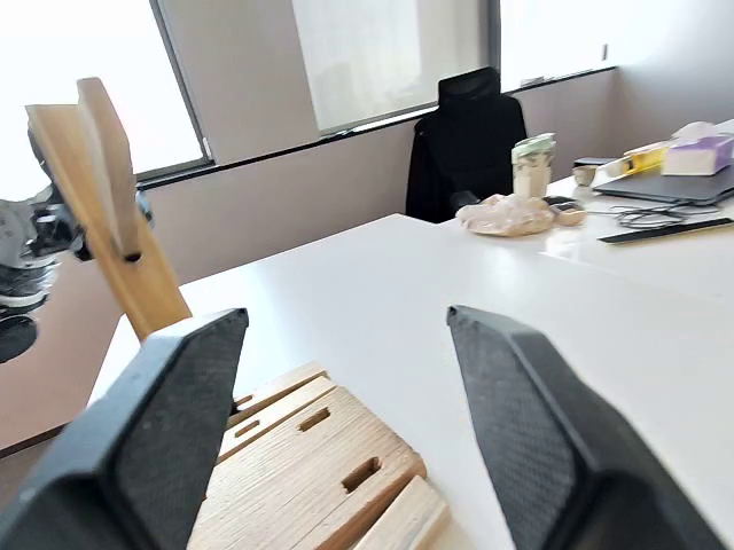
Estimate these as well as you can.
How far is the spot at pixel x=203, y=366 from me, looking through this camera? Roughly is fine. ~8cm
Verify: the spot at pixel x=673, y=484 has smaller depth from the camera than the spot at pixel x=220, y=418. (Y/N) Y
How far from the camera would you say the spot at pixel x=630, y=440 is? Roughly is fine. ~5cm
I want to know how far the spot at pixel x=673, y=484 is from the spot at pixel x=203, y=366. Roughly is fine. ~8cm
